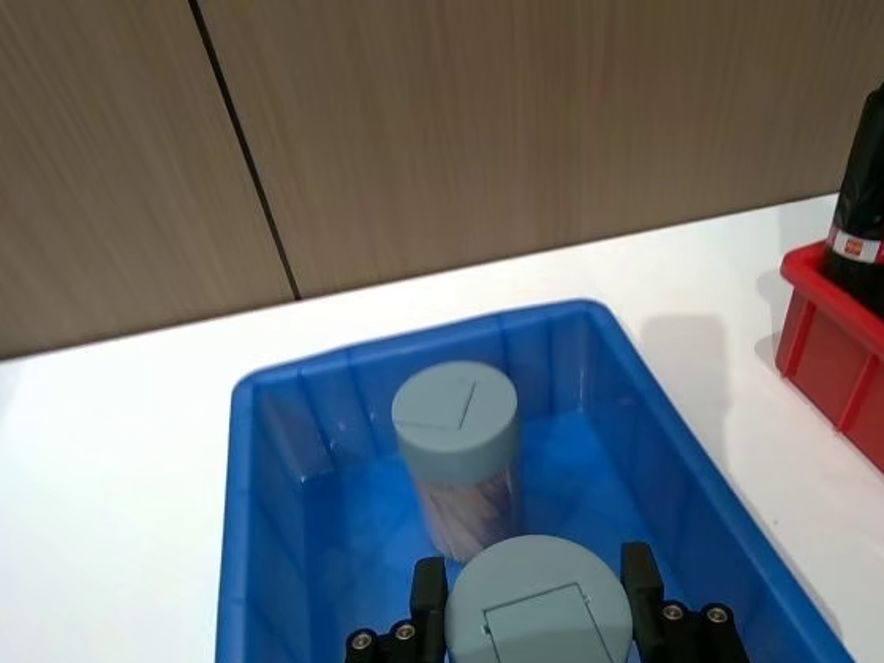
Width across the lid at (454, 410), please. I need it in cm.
4.4 cm

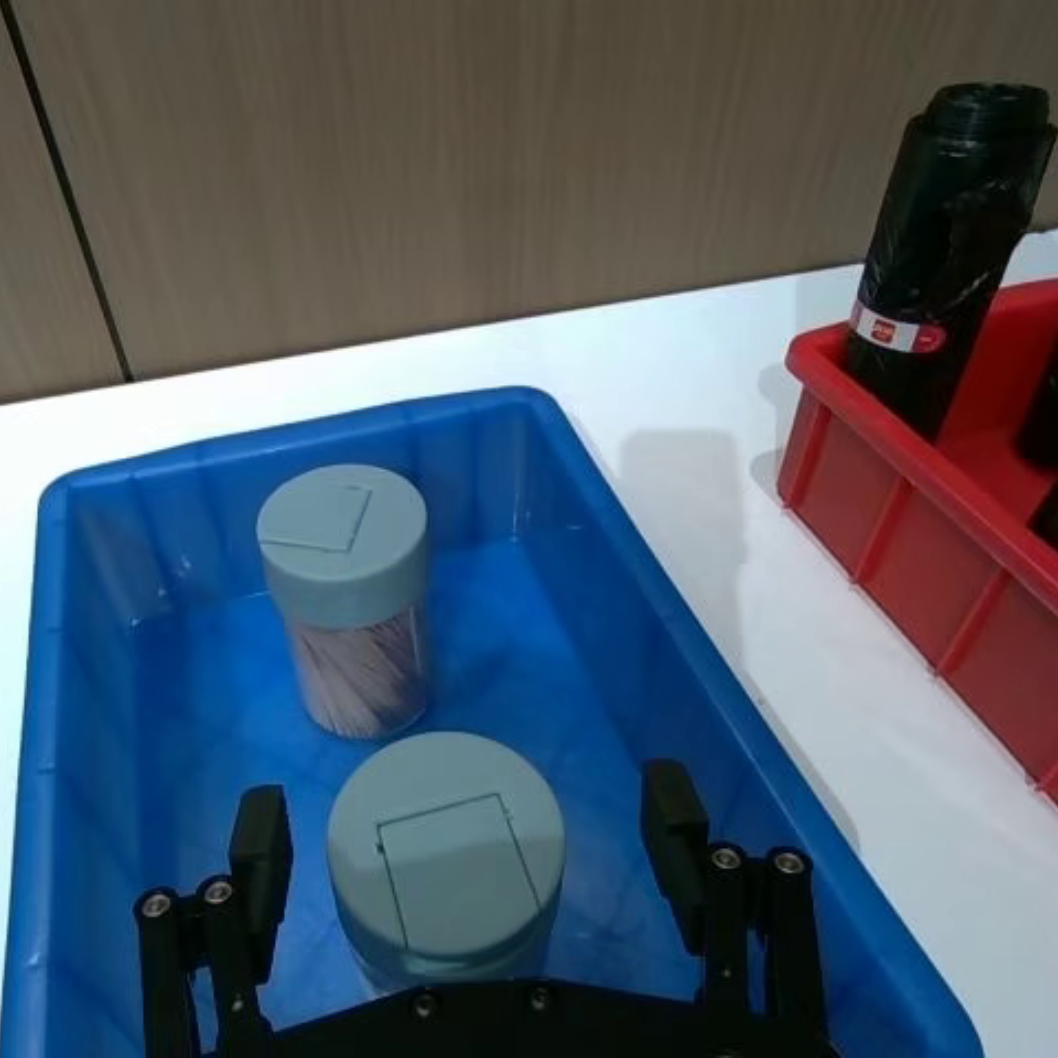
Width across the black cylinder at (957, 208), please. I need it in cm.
4.0 cm

